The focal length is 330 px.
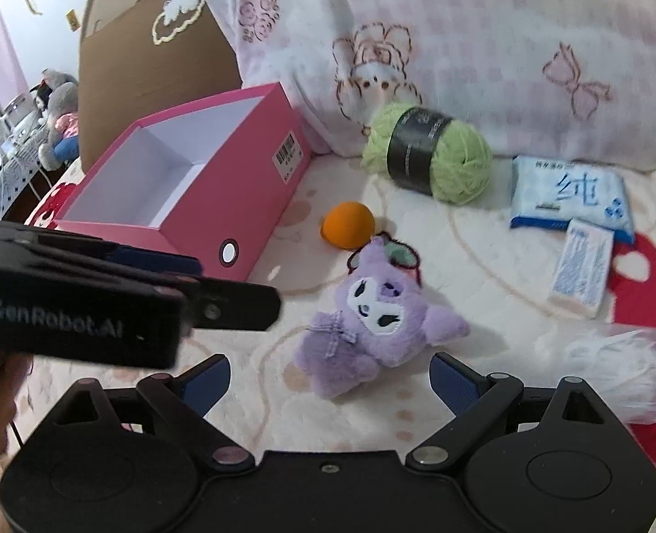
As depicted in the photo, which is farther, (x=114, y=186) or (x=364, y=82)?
(x=114, y=186)

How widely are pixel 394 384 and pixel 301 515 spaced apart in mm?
186

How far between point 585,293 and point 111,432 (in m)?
0.259

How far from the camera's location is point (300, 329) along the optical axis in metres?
0.268

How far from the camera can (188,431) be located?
59mm

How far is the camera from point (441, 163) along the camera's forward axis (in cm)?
25.2

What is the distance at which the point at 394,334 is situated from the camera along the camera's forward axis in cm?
20.5

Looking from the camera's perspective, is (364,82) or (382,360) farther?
(364,82)

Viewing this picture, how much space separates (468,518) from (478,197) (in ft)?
0.964

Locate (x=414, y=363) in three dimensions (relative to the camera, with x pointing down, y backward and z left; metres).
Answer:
(0.066, -0.221, -0.060)

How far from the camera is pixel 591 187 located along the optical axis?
0.746ft

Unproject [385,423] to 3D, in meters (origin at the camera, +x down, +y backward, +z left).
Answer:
(0.101, -0.201, -0.038)

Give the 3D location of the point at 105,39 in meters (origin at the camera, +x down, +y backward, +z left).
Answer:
(-0.536, -0.527, 0.514)

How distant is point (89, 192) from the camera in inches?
15.20

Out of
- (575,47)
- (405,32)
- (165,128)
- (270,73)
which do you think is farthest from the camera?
(165,128)

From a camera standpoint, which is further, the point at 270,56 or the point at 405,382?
the point at 270,56

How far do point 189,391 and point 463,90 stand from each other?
1.105 feet

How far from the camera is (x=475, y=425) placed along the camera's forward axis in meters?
0.063

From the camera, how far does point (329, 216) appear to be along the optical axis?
0.962ft

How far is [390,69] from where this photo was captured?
0.993 ft

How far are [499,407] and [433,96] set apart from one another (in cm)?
31.8

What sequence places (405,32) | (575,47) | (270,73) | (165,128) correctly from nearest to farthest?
(575,47) < (405,32) < (270,73) < (165,128)

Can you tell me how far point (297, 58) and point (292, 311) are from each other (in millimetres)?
287
